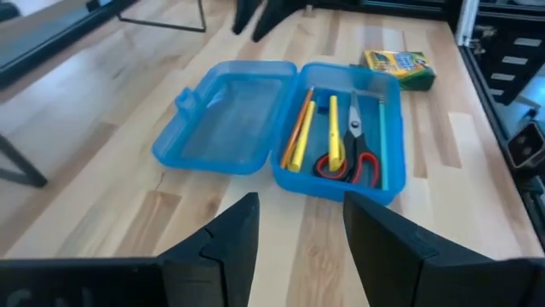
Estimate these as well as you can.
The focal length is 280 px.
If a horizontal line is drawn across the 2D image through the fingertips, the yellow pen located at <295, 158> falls above it.
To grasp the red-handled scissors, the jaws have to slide right.
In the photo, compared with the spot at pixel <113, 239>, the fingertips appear higher.
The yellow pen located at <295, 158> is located 9 inches from the end effector's fingertips.
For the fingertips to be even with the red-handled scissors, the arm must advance 9 inches.
